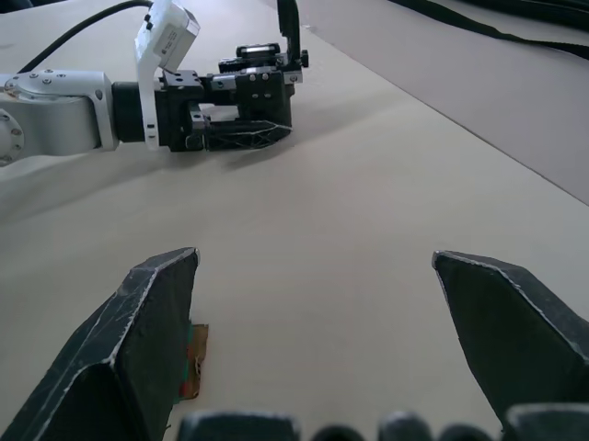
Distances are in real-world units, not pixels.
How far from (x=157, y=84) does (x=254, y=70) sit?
0.08 meters

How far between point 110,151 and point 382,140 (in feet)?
0.76

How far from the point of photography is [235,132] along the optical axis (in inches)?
12.03

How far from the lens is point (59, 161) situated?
0.31 meters

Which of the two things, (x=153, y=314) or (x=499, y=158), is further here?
(x=499, y=158)

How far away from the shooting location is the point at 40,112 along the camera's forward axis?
0.855 ft

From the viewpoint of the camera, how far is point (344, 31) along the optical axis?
1.551ft

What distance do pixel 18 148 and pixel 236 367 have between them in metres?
0.23

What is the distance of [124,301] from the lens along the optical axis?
0.220 feet

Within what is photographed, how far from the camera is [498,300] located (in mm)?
75

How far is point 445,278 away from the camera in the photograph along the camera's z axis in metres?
0.10

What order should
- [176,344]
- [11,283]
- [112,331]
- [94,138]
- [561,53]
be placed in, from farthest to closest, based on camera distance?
[561,53] > [94,138] > [11,283] > [176,344] > [112,331]

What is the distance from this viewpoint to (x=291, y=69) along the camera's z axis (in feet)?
0.98

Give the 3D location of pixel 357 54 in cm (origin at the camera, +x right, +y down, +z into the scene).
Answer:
(7.2, -19.1, 42.8)

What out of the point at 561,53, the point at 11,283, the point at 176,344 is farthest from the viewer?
the point at 561,53

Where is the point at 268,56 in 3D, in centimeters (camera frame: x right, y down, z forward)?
(-2.4, -13.6, 30.8)

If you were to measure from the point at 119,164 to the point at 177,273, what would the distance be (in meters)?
0.26

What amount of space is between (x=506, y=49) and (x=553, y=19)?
8.9cm

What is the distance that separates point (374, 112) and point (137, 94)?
0.21 meters

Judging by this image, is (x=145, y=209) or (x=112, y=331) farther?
(x=145, y=209)

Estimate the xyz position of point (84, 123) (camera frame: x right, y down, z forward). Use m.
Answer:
(-0.165, -0.071, 0.278)

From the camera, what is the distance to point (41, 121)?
264 millimetres

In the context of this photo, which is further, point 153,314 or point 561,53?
point 561,53
